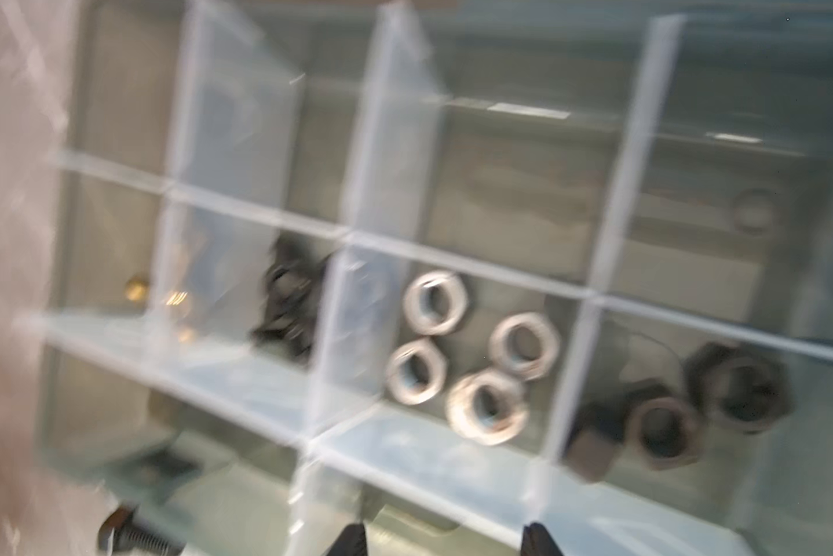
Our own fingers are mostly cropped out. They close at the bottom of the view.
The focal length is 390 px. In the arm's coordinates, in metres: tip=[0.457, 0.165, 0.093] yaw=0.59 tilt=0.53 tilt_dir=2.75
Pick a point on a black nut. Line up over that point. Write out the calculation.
Black nut: pixel (740, 391)
Spot straight below the gripper: (456, 512)
Offset right in the image ≈ 0.085 m
Offset up in the image ≈ 0.028 m
Image right, in the arm's axes = (cos(yaw), sin(yaw)) = (cos(0.59), sin(0.59)) = (0.831, 0.556)
Image up, in the arm's axes = (-sin(yaw), cos(yaw)) = (-0.556, 0.831)
Move = offset right × image right + offset up × image up = 0.085 × (0.831, 0.556) + 0.028 × (-0.556, 0.831) = (0.055, 0.071) m
Target = tip + move = (0.457, 0.165) + (0.055, 0.071) = (0.512, 0.236) m
Length of the move = √(0.055² + 0.071²) = 0.090 m
Lined up already (within 0.02 m)? 0.090 ≥ 0.02, so no
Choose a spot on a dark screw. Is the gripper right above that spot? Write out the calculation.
Dark screw: pixel (121, 536)
Spot straight below the gripper: (456, 512)
Offset right in the image ≈ -0.202 m
Offset up in the image ≈ -0.062 m
Image right, in the arm's axes = (cos(yaw), sin(yaw)) = (cos(0.59), sin(0.59)) = (0.831, 0.556)
Image up, in the arm's axes = (-sin(yaw), cos(yaw)) = (-0.556, 0.831)
Move = offset right × image right + offset up × image up = -0.202 × (0.831, 0.556) + (-0.062) × (-0.556, 0.831) = (-0.133, -0.164) m
Target = tip + move = (0.457, 0.165) + (-0.133, -0.164) = (0.324, 0.001) m
Length of the move = √((-0.133)² + (-0.164)²) = 0.211 m
Lined up (within 0.02 m)? 0.211 ≥ 0.02, so no
